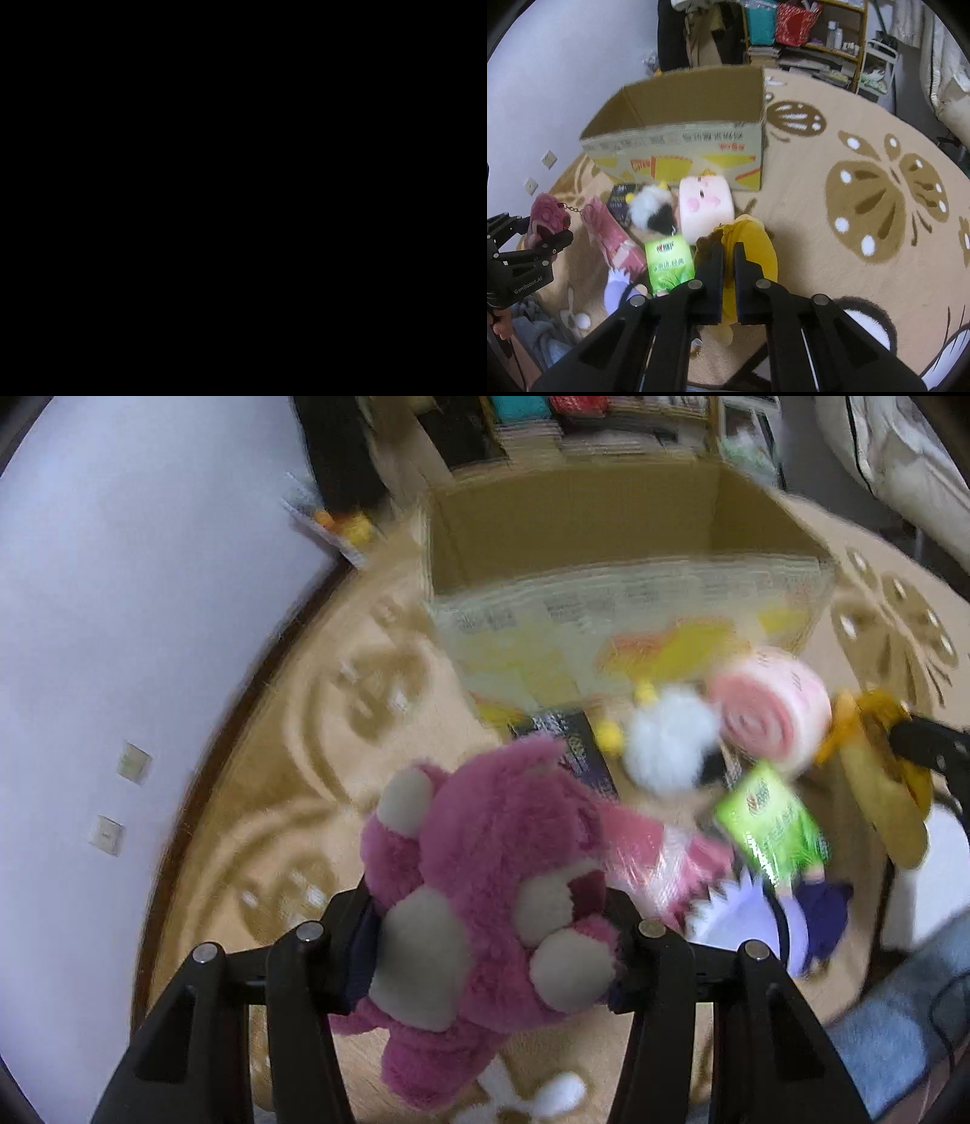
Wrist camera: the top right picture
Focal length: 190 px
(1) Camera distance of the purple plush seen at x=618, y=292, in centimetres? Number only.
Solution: 14.4
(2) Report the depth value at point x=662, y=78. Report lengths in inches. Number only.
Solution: 9.5
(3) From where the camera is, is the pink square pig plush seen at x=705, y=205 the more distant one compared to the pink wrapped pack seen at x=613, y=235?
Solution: no
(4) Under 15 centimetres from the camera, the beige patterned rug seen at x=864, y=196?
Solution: no
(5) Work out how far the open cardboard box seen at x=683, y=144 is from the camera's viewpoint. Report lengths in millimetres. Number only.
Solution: 176
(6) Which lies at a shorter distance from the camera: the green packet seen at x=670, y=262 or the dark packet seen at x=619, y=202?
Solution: green packet
